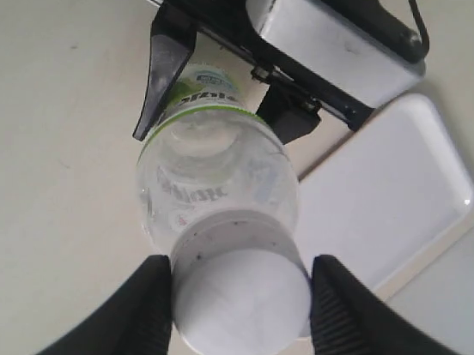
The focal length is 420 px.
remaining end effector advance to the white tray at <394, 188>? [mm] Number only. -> 306
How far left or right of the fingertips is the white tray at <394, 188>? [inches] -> right by 6.5
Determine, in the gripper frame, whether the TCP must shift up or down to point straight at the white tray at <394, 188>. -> down
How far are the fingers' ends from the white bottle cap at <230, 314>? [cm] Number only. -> 3.5
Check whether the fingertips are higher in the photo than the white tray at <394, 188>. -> no
